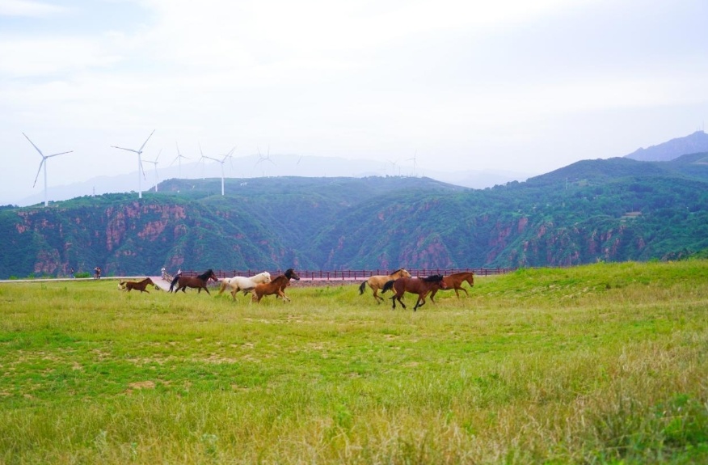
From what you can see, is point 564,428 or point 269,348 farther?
point 269,348

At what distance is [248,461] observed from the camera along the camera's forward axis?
5449 mm

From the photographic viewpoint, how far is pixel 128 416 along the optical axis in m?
8.41

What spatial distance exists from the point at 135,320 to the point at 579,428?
17012 mm

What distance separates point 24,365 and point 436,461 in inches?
491

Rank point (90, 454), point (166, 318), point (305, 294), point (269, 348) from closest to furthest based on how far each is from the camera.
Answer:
point (90, 454), point (269, 348), point (166, 318), point (305, 294)

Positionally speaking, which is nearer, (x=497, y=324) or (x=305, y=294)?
(x=497, y=324)

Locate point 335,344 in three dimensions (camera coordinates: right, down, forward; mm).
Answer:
(-539, 3164, 16094)

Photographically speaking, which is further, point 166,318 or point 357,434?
point 166,318

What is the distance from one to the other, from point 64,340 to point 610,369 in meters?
14.6

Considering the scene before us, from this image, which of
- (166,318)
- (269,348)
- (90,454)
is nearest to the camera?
(90,454)

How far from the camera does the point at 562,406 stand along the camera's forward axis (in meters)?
6.45

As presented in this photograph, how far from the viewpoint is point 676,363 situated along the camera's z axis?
7.39 m

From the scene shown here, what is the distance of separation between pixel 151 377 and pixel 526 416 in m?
9.40

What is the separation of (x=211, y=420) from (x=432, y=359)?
22.8ft

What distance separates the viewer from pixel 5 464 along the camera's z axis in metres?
6.86

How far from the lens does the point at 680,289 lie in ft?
73.7

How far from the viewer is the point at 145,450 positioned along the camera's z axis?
6.44 meters

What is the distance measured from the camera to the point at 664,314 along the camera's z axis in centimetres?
1645

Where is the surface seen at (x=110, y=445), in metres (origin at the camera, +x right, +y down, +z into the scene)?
(-2.99, 2.62, 6.96)

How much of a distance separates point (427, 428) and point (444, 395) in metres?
2.50

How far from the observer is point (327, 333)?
58.0 feet

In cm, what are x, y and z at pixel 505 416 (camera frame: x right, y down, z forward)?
(164, 198, 614)
